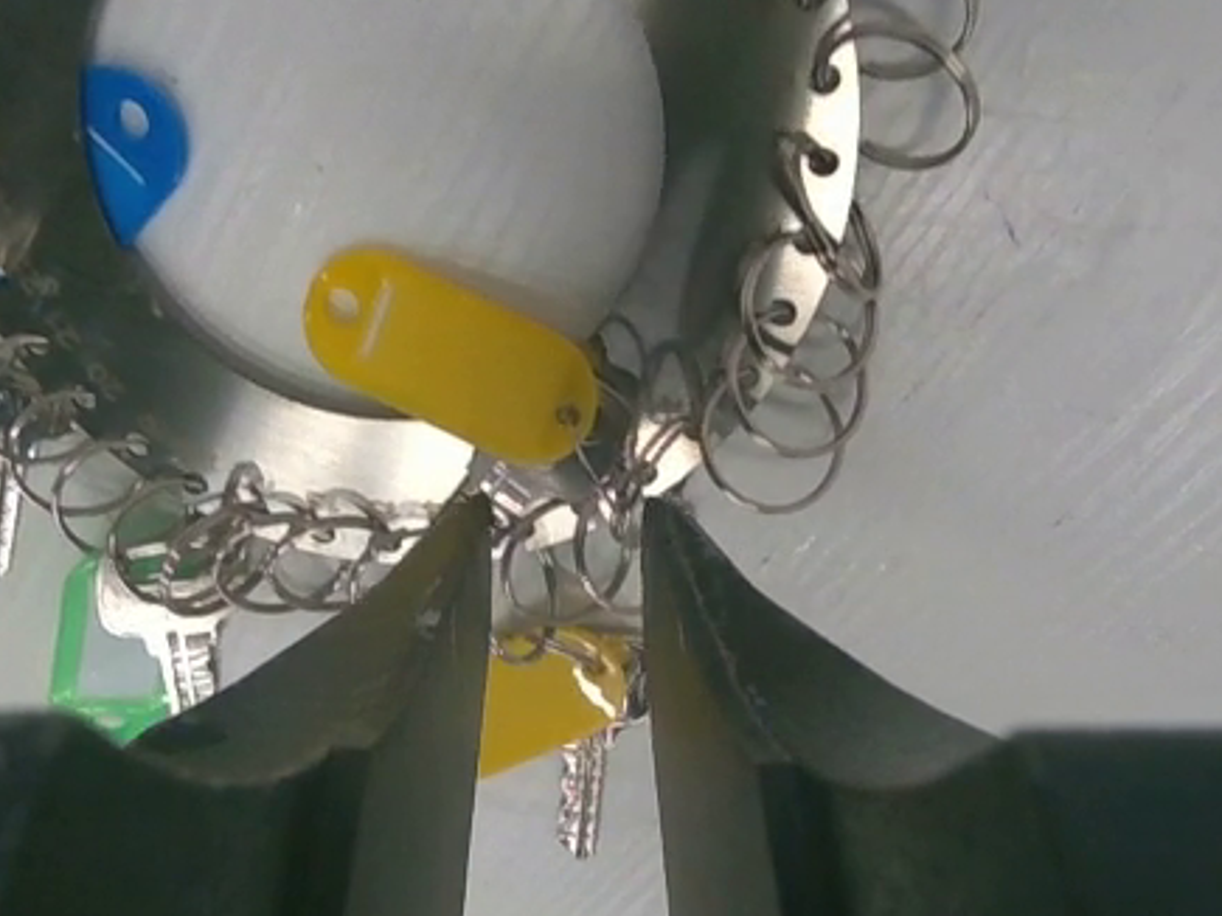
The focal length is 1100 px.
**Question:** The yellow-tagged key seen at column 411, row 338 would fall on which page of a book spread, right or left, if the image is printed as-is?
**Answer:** left

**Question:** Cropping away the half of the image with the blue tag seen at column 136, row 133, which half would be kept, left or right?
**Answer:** right

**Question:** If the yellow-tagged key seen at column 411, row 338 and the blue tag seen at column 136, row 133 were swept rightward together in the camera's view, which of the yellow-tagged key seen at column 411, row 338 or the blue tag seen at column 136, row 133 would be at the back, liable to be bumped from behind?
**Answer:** the blue tag

